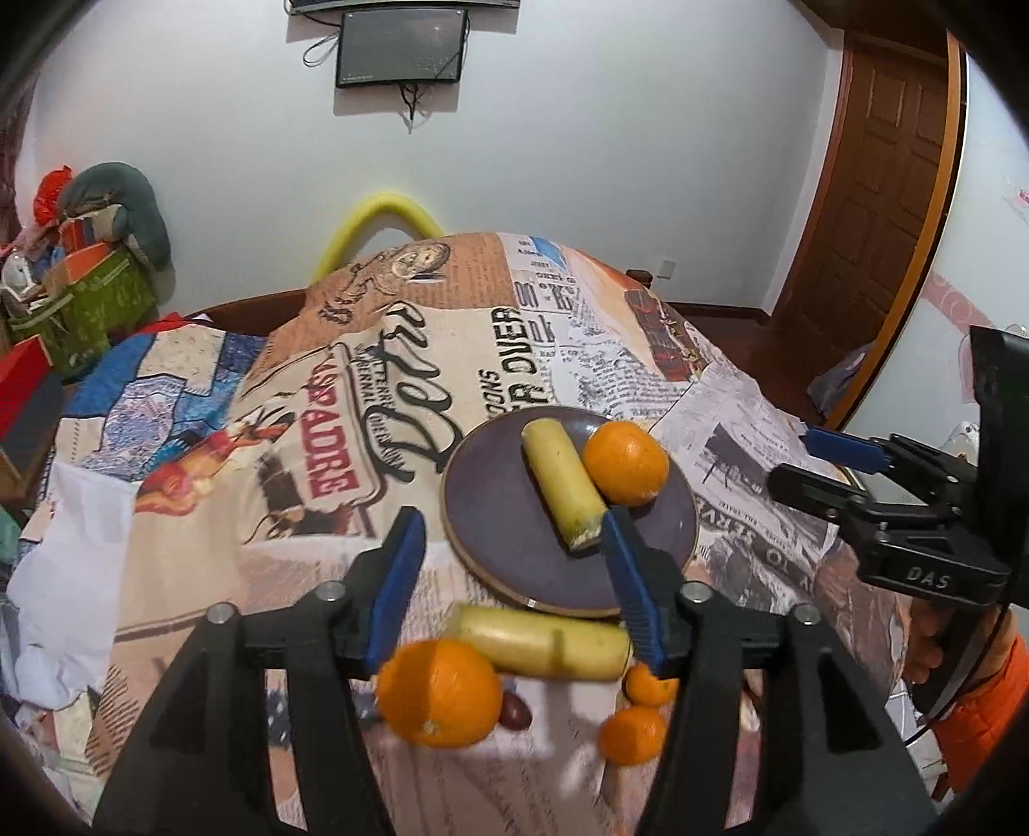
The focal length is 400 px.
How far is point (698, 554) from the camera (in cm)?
26.5
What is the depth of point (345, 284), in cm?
60.3
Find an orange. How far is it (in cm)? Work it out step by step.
Pixel: (625, 460)
Opposite edges: (596, 487), (655, 439)
Apparent span = √((655 - 596)² + (487 - 439)²) = 76 px
Real span ≈ 5.5 cm
Distance = focal length · real span / apparent span = 400 · 5.5 / 76 = 28.9 cm
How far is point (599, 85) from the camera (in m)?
1.052
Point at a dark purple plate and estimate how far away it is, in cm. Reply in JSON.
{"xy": [508, 514], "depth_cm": 27.6}
